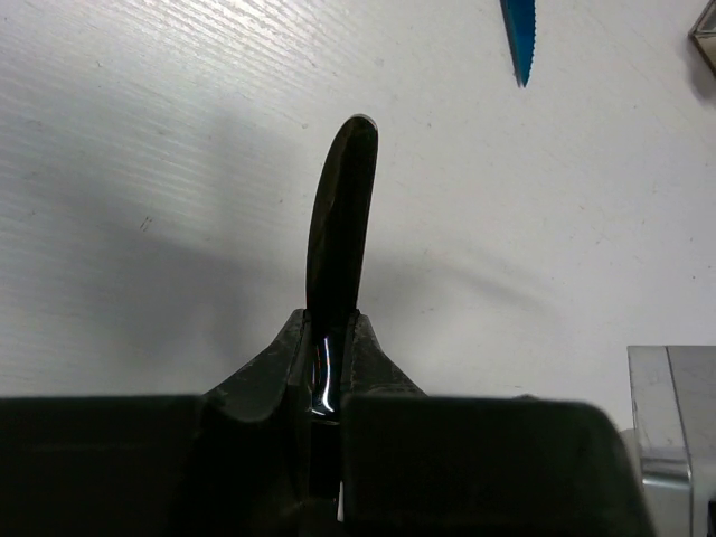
How much distance separates the camera from pixel 609,31?
23.9 centimetres
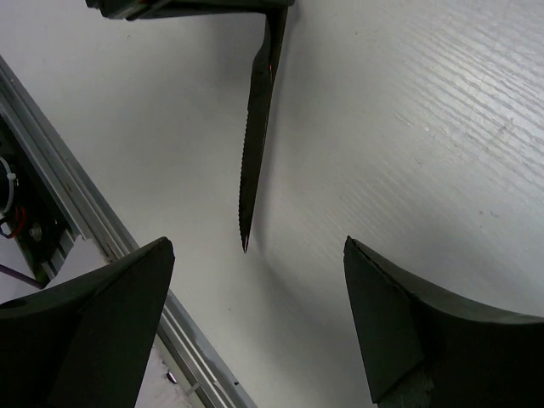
How much distance separates the camera from pixel 518,288?
15.6 centimetres
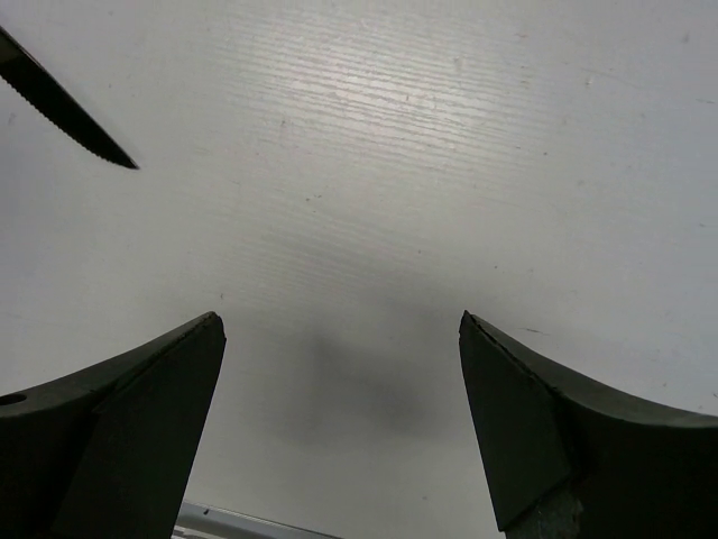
How much distance separates the camera from pixel 684,427?
5.2 centimetres
